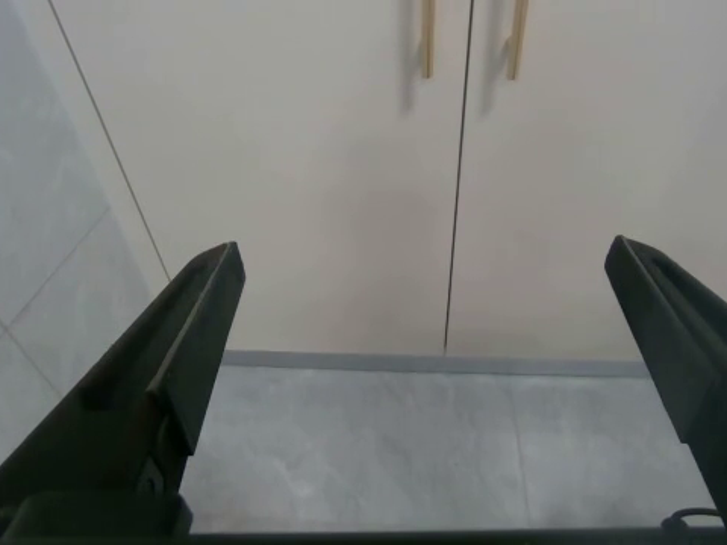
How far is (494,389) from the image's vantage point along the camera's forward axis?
32.90 inches

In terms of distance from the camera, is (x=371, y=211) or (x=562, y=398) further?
(x=562, y=398)

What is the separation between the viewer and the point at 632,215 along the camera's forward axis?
561mm

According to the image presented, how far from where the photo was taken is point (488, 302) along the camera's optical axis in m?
0.681

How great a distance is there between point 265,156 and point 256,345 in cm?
33.6

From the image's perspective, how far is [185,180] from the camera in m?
0.590

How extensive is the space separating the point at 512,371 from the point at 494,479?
0.648 feet

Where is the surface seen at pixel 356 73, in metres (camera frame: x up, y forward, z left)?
(0.198, 0.488, 0.007)

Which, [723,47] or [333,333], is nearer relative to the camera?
[723,47]

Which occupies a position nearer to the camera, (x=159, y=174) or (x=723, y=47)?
(x=723, y=47)

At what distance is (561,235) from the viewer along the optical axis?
592 mm

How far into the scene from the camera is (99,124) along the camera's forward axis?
0.552 meters

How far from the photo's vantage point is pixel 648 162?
51.4 cm

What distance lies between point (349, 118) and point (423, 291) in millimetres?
266

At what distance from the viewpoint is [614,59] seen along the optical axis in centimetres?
45.1

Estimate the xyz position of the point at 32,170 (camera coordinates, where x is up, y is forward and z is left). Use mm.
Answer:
(103, 504, 333)

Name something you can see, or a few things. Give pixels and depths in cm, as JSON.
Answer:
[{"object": "cabinet doors", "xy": [468, 167], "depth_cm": 54.5}]

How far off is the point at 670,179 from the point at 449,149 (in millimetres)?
252
